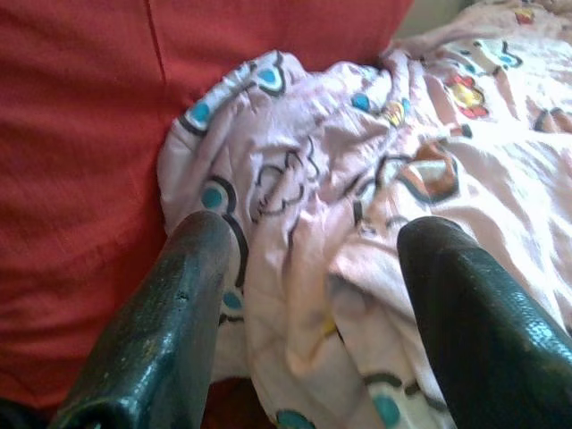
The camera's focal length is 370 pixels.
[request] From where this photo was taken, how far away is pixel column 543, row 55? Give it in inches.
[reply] Approximately 25.1 inches.
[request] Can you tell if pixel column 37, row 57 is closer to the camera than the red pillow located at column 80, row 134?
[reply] Yep.
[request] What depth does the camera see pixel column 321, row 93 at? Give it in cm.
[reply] Approximately 41.5 centimetres.
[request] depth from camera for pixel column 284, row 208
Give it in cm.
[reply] Approximately 35.8 centimetres.
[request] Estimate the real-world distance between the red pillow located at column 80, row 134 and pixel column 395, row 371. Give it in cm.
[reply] Approximately 30.5 centimetres.
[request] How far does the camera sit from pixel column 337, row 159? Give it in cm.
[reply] Approximately 38.9 centimetres.
